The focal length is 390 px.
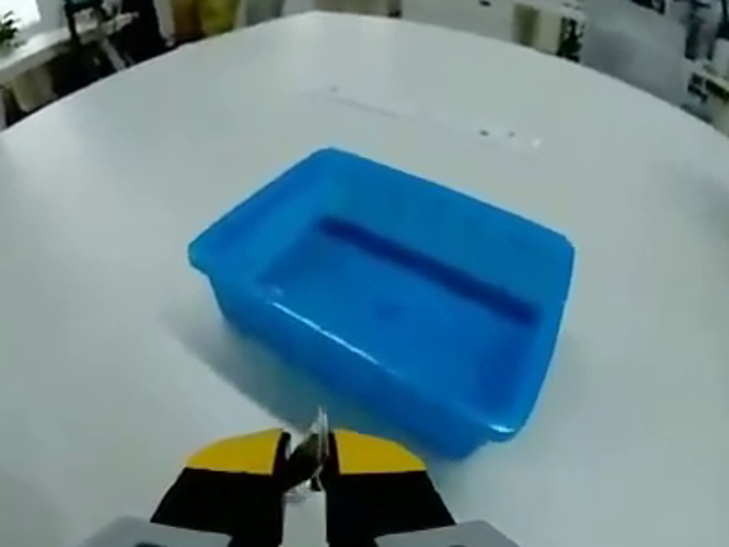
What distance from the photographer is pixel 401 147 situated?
0.35 m

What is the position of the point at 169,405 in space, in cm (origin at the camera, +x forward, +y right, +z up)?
(16.9, -9.3, -6.8)

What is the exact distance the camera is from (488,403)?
0.594ft

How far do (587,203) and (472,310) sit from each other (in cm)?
18.5

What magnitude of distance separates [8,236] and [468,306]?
378 millimetres

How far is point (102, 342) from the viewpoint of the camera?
0.616 ft

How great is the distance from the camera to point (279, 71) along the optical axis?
51.3 cm

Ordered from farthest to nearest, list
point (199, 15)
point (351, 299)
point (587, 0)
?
point (199, 15), point (587, 0), point (351, 299)

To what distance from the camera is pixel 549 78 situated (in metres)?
0.57

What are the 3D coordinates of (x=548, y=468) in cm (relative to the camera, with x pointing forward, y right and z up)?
(15.8, 9.1, -9.4)

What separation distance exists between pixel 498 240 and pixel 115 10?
2535mm

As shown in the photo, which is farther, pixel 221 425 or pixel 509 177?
pixel 509 177

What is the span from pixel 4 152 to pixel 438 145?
1.898ft

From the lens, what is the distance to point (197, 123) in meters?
0.39

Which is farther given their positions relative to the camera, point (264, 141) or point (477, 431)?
point (264, 141)

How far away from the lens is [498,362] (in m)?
0.20

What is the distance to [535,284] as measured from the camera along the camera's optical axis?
0.21 meters

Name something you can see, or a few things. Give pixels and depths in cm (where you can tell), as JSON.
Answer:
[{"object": "tweezers", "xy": [318, 431]}, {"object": "bin", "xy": [383, 288], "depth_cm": 22.8}]
